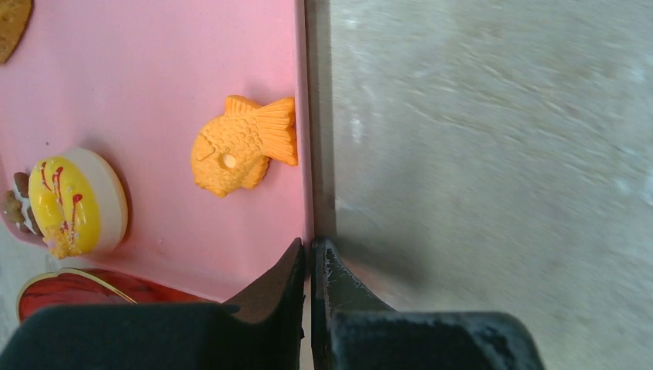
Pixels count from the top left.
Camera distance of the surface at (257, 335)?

1.8 inches

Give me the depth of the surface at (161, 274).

8.0 inches

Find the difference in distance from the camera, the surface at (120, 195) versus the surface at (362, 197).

2.5 inches

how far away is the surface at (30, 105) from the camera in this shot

9.5 inches

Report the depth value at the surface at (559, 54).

3.9 inches

